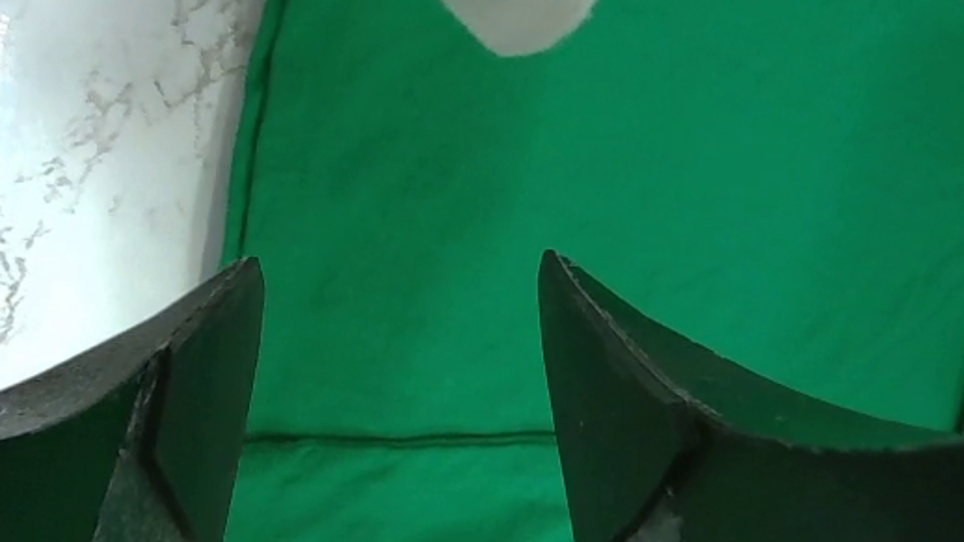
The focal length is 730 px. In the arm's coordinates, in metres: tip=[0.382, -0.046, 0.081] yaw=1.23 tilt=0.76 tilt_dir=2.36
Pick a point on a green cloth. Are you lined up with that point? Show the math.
Green cloth: at (752, 146)
Going straight down, the gripper lands at: (313, 207)
Offset right in the picture ≈ 0.168 m
Offset up in the picture ≈ 0.007 m
Picture right, in the arm's axes = (cos(yaw), sin(yaw)) = (cos(1.23), sin(1.23)) = (0.334, 0.942)
Picture up, in the arm's axes = (-sin(yaw), cos(yaw)) = (-0.942, 0.334)
Move = offset right * picture right + offset up * picture up = 0.168 * (0.334, 0.942) + 0.007 * (-0.942, 0.334) = (0.050, 0.161) m
Target = tip + move = (0.382, -0.046) + (0.050, 0.161) = (0.432, 0.115) m
Length of the move = sqrt(0.050^2 + 0.161^2) = 0.169 m
Lined up (within 0.02 m)? 0.169 >= 0.02, so no
